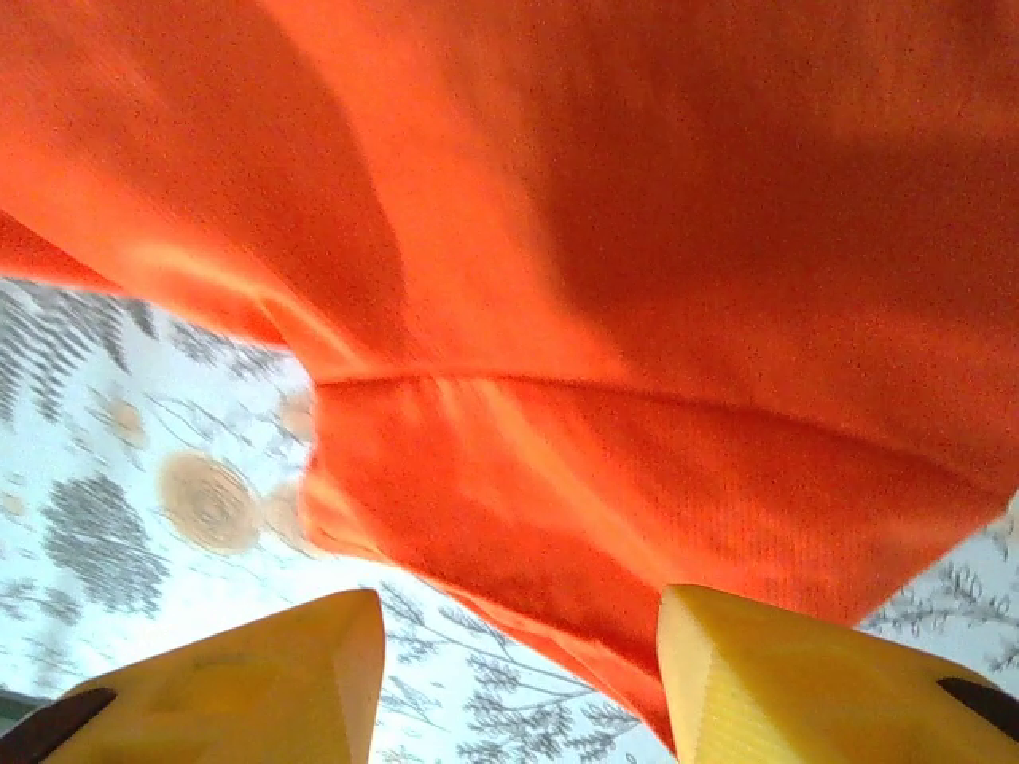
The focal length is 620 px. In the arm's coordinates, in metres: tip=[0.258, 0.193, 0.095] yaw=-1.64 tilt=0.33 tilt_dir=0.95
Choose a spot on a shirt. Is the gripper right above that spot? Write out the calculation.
Shirt: pixel (605, 478)
Spot straight below the gripper: (590, 461)
Offset right in the picture ≈ 0.003 m
Offset up in the picture ≈ -0.006 m
Picture right, in the arm's axes = (cos(yaw), sin(yaw)) = (cos(-1.64), sin(-1.64)) = (-0.069, -0.998)
Picture up, in the arm's axes = (-sin(yaw), cos(yaw)) = (0.998, -0.069)
Move = offset right × picture right + offset up × picture up = 0.003 × (-0.069, -0.998) + (-0.006) × (0.998, -0.069) = (-0.006, -0.003) m
New position = tip + move = (0.258, 0.193) + (-0.006, -0.003) = (0.252, 0.190) m
Distance to move = √((-0.006)² + (-0.003)²) = 0.007 m
Lined up (within 0.02 m)? 0.007 < 0.02, so yes
